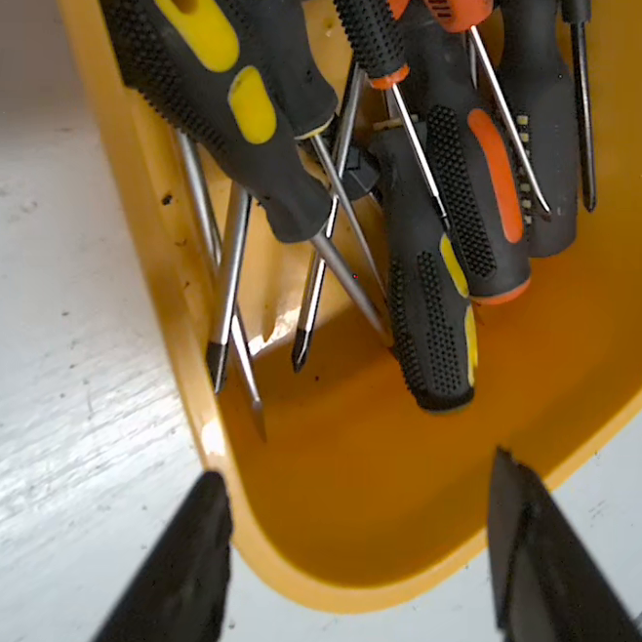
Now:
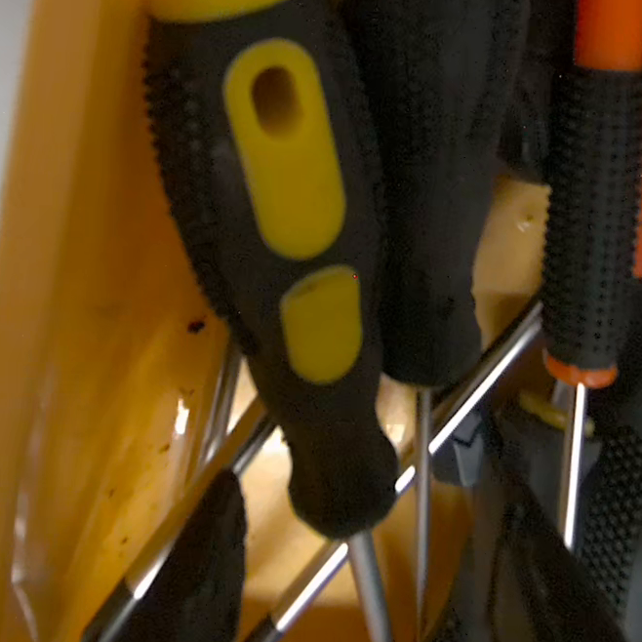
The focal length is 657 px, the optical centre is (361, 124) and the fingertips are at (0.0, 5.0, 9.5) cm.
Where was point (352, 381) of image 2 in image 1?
[279, 137]
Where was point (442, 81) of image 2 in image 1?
out of view
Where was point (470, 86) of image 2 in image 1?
out of view
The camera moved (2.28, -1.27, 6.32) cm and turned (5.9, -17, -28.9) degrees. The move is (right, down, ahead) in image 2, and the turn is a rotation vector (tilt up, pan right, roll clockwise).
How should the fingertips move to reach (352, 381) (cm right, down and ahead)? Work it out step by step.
Same point in image 1: (279, 137)
Lens distortion: small, but non-square pixels can throw off triangulation
Estimated depth ≈ 8.6 cm
Right of the camera ≈ -0.1 cm
Down from the camera ≈ 3.1 cm
Offset = (right, down, depth) - fingertips = (-0.1, 3.1, 8.6) - (0.0, 5.0, 9.5) = (-0.1, -1.9, -0.9) cm
Between the fingers? no
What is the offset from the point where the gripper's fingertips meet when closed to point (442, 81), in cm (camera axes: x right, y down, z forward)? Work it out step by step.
Same point in image 1: out of view, so can't triangulate
Estimated depth ≈ 7.8 cm
Right of the camera = (x - centre x) * depth / focal length = (442 - 361) * 7.8 / 657 = 1.0 cm
Down from the camera = (y - centre y) * depth / focal length = (81 - 124) * 7.8 / 657 = -0.5 cm
Offset = (right, down, depth) - fingertips = (1.0, -0.5, 7.8) - (0.0, 5.0, 9.5) = (1.0, -5.5, -1.7) cm
Between the fingers? no
